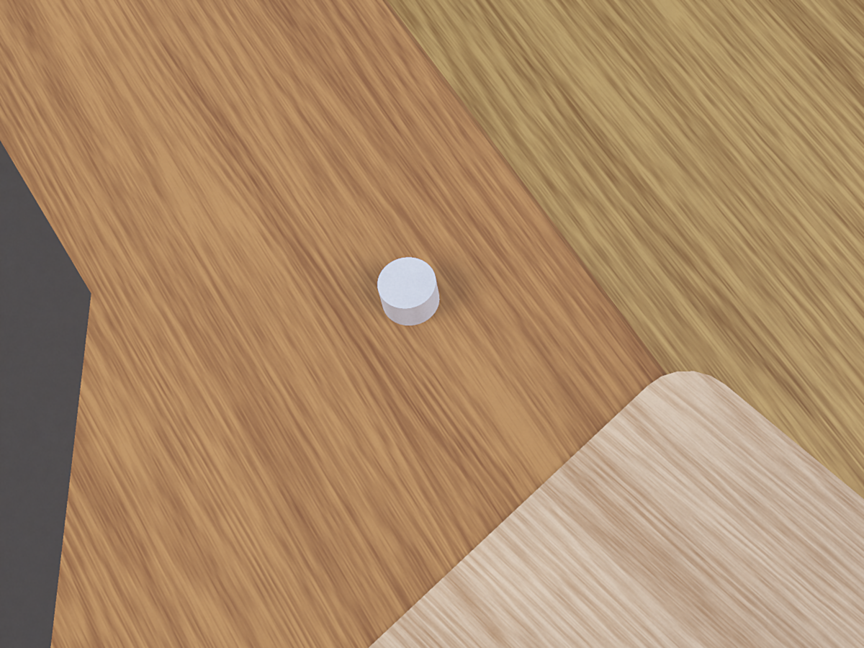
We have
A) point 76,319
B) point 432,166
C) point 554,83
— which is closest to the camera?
point 76,319

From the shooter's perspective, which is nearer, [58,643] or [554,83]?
[58,643]

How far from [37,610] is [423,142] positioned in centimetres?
26.8

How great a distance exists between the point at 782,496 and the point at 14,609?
0.249 metres

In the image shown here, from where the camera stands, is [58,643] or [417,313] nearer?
[58,643]

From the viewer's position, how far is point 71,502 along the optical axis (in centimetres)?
50.6

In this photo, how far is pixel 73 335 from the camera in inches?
14.42

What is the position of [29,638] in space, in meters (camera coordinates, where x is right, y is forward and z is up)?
(-0.083, 0.328, -0.064)

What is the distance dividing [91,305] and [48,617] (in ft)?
0.702

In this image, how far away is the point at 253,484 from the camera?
503 millimetres

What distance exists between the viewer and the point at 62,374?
0.357 meters

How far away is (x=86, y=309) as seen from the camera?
377 millimetres

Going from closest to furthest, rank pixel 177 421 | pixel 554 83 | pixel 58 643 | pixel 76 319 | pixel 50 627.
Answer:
1. pixel 50 627
2. pixel 76 319
3. pixel 58 643
4. pixel 177 421
5. pixel 554 83

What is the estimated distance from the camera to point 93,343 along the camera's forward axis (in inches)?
20.98

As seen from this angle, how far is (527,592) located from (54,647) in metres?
0.144

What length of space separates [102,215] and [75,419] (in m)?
0.204

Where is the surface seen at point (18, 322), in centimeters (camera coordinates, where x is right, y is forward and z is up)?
(-8.6, 33.1, 0.0)

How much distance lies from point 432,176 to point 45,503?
24.1cm

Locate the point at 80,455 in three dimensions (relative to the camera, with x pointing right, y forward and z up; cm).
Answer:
(-11.3, 51.4, -4.2)

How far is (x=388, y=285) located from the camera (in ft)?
1.699

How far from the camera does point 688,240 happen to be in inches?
57.06

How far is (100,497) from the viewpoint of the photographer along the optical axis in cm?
50.6
